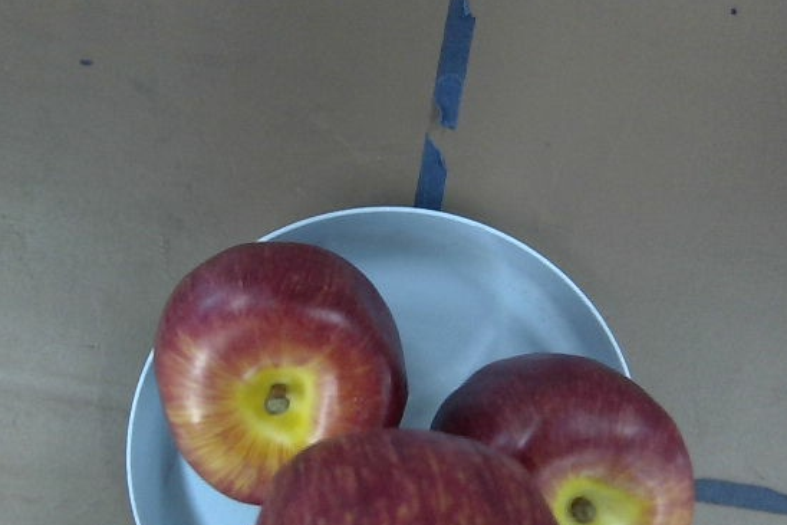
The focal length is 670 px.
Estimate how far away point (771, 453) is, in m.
0.259
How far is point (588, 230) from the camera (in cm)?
24.4
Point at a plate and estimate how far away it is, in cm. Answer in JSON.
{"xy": [476, 298], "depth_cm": 24.1}
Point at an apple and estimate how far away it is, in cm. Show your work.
Location: (277, 358)
Edges: (167, 418), (380, 297)
Apparent span = sqrt((380 - 167)^2 + (418 - 297)^2) = 245 px
True span: about 6.9 cm
Depth = focal length * true span / apparent span = 670 * 6.9 / 245 = 18.9 cm
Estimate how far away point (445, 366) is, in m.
0.247
